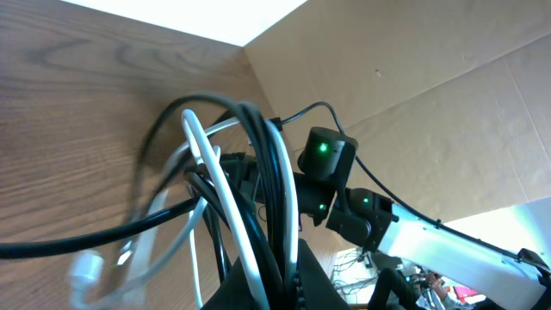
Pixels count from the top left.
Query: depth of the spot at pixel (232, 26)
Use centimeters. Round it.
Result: Estimated at 81cm.
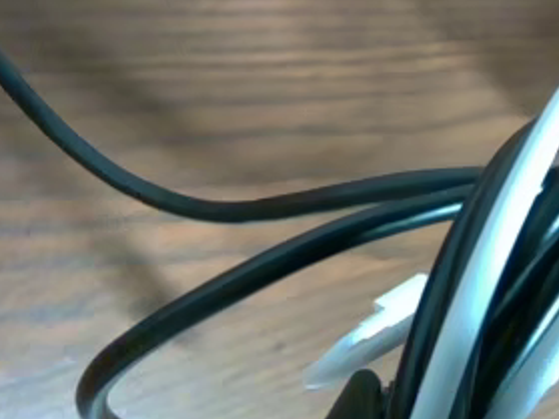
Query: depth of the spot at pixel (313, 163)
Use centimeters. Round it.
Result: Estimated at 26cm.
